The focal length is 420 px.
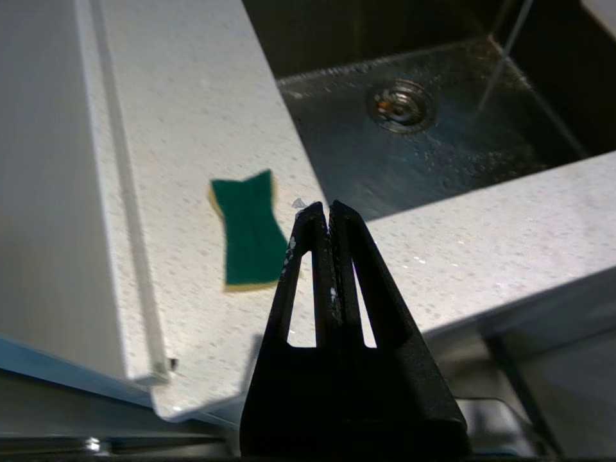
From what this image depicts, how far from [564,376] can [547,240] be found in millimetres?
706

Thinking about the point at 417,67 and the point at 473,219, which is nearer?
the point at 473,219

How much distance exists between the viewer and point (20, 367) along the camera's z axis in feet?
0.505

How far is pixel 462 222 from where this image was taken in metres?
0.356

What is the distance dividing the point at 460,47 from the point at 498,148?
0.730ft

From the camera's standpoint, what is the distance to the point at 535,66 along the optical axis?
0.729m

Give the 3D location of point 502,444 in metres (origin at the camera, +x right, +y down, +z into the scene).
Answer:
(0.386, 0.427, 0.832)

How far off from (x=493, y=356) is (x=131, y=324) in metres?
1.116

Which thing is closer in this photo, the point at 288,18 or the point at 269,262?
the point at 269,262

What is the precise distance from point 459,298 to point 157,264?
23.5cm

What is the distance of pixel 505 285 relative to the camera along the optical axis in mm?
334

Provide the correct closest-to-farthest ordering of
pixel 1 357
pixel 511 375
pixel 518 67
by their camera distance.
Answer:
pixel 1 357 < pixel 518 67 < pixel 511 375

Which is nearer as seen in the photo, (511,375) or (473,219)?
(473,219)

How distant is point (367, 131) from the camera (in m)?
0.681

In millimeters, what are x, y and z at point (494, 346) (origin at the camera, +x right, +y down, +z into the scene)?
(504, 314, 1142)

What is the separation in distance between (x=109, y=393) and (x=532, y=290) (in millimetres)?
314

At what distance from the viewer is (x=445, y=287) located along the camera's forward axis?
0.328 m

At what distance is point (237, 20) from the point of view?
0.429 metres

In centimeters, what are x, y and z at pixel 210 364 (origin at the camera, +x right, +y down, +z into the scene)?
(-6.9, 9.4, 28.6)

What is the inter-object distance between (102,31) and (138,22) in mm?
36

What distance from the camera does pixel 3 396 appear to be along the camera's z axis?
0.172m

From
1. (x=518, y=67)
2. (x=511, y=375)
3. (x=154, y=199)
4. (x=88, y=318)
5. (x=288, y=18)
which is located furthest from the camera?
(x=511, y=375)

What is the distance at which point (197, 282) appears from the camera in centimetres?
31.2
